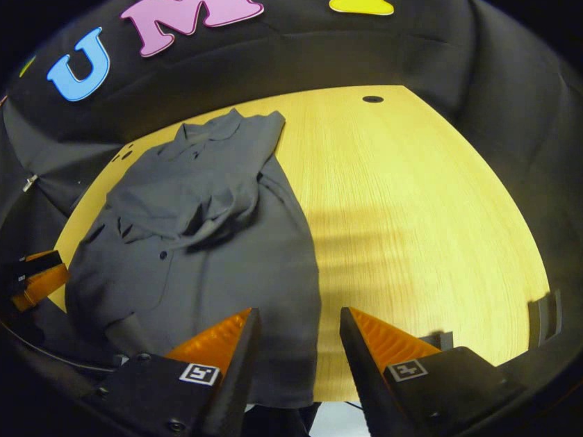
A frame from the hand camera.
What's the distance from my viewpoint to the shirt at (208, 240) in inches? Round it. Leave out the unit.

10

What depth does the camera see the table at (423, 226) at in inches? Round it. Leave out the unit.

9

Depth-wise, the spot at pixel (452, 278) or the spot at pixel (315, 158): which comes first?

spot at pixel (452, 278)

